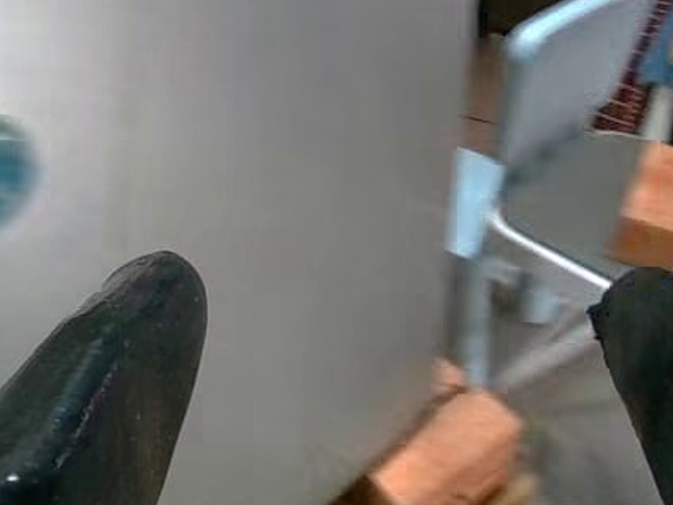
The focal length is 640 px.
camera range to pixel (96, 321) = 2.9 inches
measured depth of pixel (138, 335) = 3.0 inches
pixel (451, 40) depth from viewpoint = 19.5 inches
